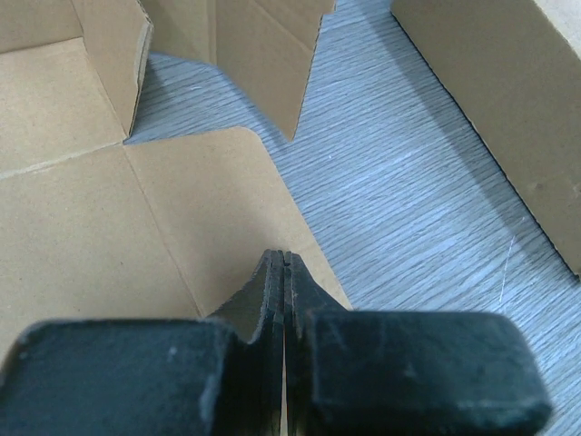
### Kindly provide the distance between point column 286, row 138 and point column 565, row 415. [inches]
I get 7.0 in.

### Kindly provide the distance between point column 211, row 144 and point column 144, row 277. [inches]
I get 2.6 in.

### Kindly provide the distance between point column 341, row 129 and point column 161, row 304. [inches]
I get 4.6 in.

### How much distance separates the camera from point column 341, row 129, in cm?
It's about 18.1 cm away.

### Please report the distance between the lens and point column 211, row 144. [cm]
Roughly 16.4 cm.

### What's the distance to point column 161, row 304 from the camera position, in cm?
Roughly 14.1 cm from the viewpoint.

